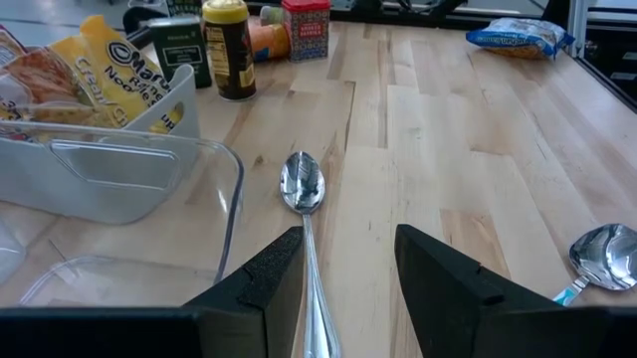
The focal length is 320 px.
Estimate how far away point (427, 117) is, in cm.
38.7
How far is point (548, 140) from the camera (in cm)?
35.9
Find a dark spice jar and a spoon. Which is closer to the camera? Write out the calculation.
Dark spice jar: pixel (231, 64), depth: about 37.9 cm
Spoon: pixel (602, 254), depth: about 22.6 cm
Compare the depths: 22.6 < 37.9
Closer: spoon
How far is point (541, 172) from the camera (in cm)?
31.7
